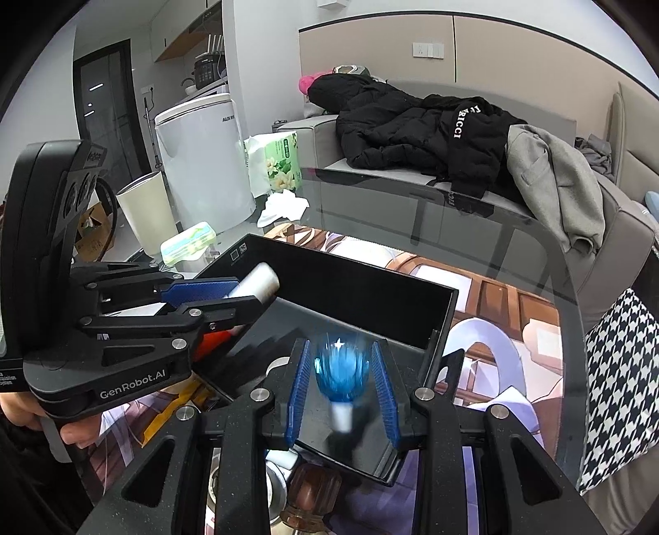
**Question:** What is the distance between the camera and the white cap @ (342, 417)? In millimetres, please. Tell me briefly.
**Answer:** The white cap @ (342, 417) appears at a camera distance of 161 millimetres.

**Question:** If I'm looking through this camera, how far away is the spot at pixel (506, 193)? In millimetres, please. Tell me briefly.
**Answer:** The camera is separated from the spot at pixel (506, 193) by 602 millimetres.

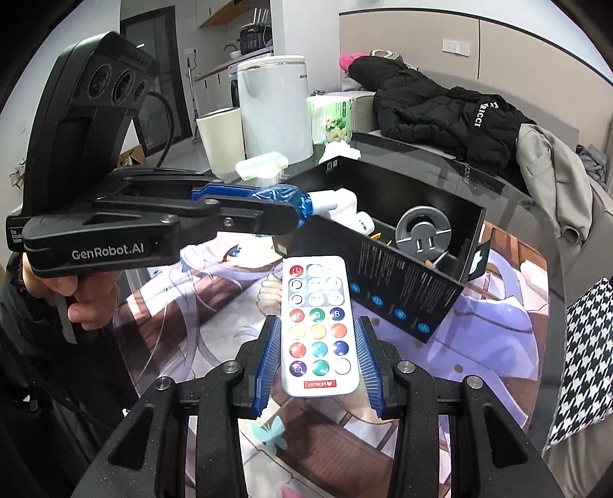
**Question:** What is the distance between the camera and the worktop @ (498, 345)? In millimetres, please. Tell me briefly.
**Answer:** The worktop @ (498, 345) appears at a camera distance of 158 millimetres.

**Question:** If I'm looking through this camera, how far away is the spot at pixel (452, 308)? In millimetres, please. Tell me briefly.
**Answer:** The camera is separated from the spot at pixel (452, 308) by 190 millimetres.

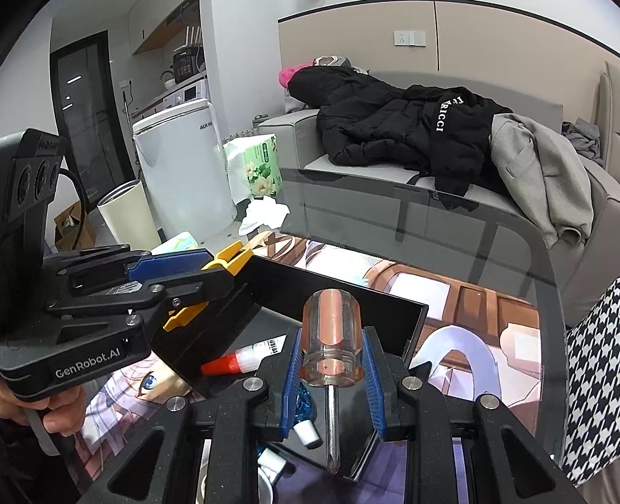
**Question:** What is the distance between the camera and the spot at pixel (511, 364)? In millimetres, please. Tell me briefly.
**Answer:** The spot at pixel (511, 364) appears at a camera distance of 169 millimetres.

**Question:** If I'm looking through this camera, how far away is the spot at pixel (269, 77)? In millimetres, please. Tell me briefly.
**Answer:** The camera is separated from the spot at pixel (269, 77) by 1413 millimetres.

